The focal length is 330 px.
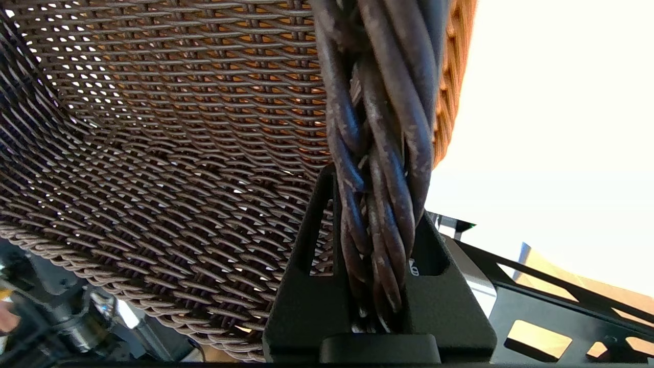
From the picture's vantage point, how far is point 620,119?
0.252m

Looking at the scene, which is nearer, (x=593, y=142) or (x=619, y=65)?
(x=619, y=65)

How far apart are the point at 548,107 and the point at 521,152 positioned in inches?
1.74

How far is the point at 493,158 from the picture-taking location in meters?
0.310

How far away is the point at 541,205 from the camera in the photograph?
0.310 meters

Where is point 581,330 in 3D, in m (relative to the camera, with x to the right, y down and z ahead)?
(0.249, 0.142, 0.323)

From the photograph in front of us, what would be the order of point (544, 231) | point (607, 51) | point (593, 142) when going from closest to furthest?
point (607, 51), point (593, 142), point (544, 231)

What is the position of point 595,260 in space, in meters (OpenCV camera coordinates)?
(0.254, 0.070, 0.310)

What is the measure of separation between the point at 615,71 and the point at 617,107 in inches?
1.08

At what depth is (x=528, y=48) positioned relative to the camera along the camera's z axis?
255mm

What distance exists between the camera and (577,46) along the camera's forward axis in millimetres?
241

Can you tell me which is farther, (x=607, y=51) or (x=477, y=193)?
(x=477, y=193)

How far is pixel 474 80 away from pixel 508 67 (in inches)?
1.04

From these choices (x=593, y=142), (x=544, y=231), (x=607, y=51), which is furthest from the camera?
(x=544, y=231)

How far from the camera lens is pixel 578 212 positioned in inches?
11.76

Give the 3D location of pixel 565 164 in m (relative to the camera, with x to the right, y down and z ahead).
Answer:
(0.207, -0.019, 0.285)

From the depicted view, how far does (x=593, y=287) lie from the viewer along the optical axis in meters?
0.322

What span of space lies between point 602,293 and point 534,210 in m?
0.107

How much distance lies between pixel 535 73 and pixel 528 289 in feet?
0.694

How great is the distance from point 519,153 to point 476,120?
48mm

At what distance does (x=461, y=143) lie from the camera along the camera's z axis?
12.45 inches

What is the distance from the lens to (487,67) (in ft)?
0.896

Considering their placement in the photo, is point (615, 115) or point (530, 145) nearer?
point (615, 115)
